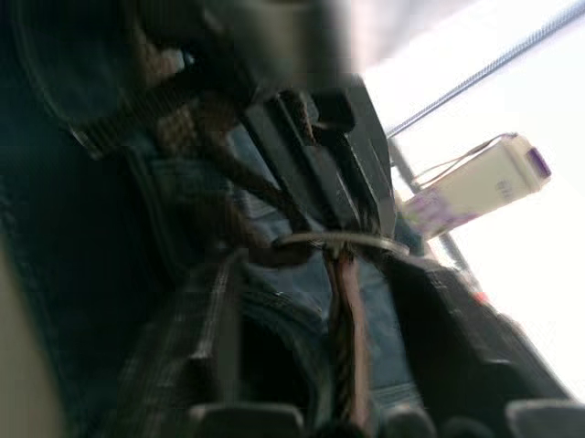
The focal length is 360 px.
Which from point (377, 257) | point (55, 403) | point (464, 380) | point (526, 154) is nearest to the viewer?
point (464, 380)

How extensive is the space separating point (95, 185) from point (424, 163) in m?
0.719

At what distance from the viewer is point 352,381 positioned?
0.098 meters

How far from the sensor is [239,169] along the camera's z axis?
116 millimetres

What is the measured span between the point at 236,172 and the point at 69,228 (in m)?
0.054

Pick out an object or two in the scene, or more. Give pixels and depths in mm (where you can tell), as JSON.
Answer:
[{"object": "belt strand", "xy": [347, 320]}, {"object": "buckle", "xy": [342, 240], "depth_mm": 109}]

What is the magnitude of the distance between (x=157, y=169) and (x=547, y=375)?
0.396 feet

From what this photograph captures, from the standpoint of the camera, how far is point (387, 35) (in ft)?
0.223

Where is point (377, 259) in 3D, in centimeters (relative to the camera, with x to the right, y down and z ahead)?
(2.8, 1.4, 11.6)

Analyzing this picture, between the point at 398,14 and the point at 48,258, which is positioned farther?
the point at 48,258

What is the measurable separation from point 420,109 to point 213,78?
0.731 metres

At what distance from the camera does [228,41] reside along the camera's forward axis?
0.277 feet

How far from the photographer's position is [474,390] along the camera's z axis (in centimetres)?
6.2

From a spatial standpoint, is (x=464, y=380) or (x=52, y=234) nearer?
(x=464, y=380)

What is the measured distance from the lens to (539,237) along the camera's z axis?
672 millimetres

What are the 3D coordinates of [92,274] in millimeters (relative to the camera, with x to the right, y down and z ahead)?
(-60, 17, 107)

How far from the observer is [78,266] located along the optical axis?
10.5cm

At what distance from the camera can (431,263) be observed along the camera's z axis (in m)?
0.086
